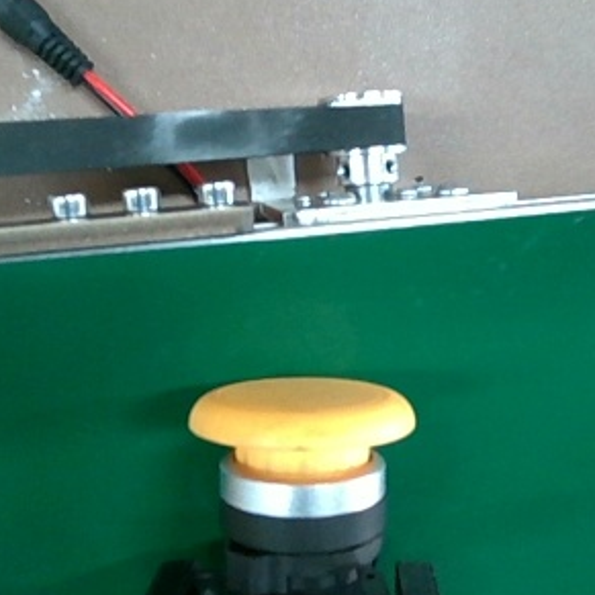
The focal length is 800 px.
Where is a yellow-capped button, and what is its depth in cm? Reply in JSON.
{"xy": [297, 430], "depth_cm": 13.2}
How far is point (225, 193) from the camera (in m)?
0.16
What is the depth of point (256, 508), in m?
0.13
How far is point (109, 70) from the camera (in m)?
0.21
